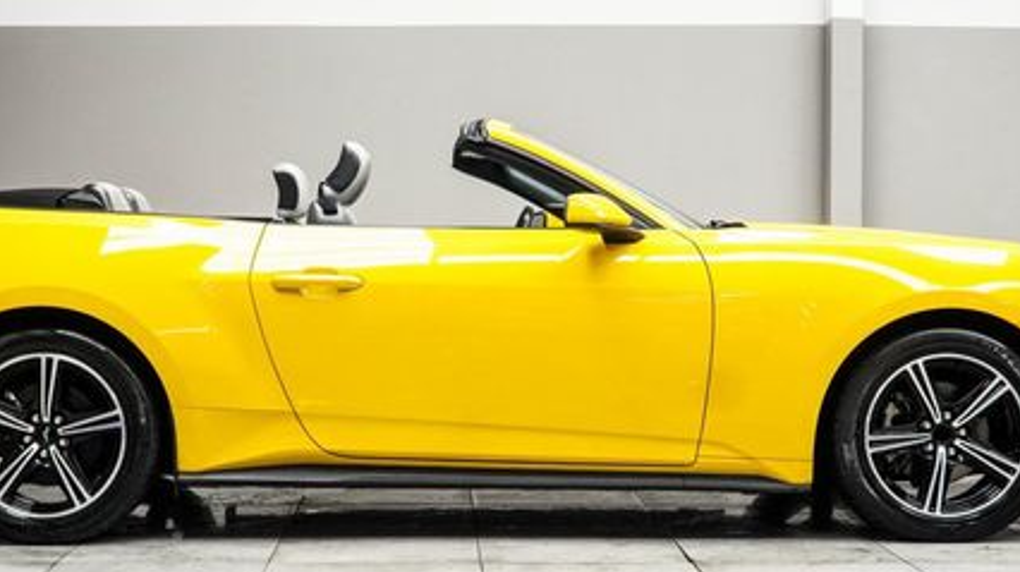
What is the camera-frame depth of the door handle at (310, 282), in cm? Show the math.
Edges: (269, 283), (363, 281)
Physical span parallel to the image plane ~ 28.5 cm
Apparent span = sqrt((363 - 269)**2 + (283 - 281)**2) = 94 px
Focal length ~ 1570 px
Distance from the camera = focal length * physical span / apparent span = 1570 * 28.5 / 94 = 476.0 cm
